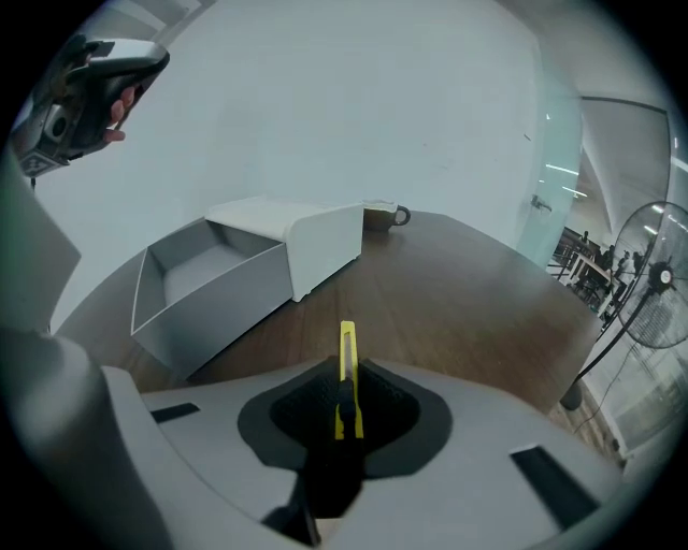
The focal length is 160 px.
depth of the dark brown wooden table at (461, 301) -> Approximately 19.4cm.
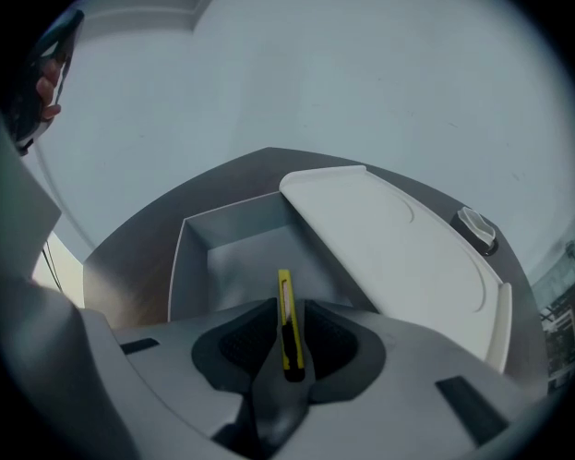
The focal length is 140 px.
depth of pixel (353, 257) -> Approximately 9.5cm.
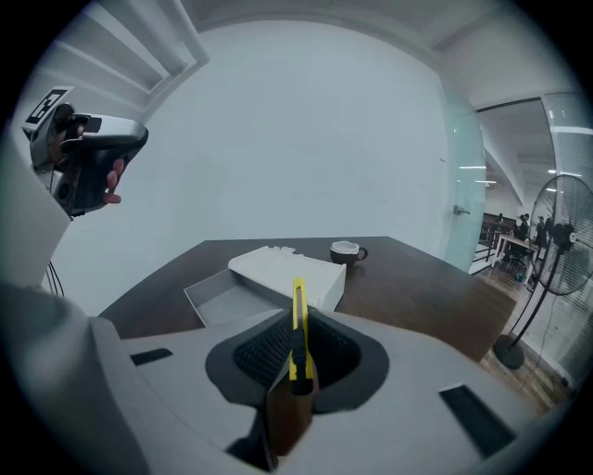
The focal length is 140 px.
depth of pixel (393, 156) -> Approximately 79.7cm.
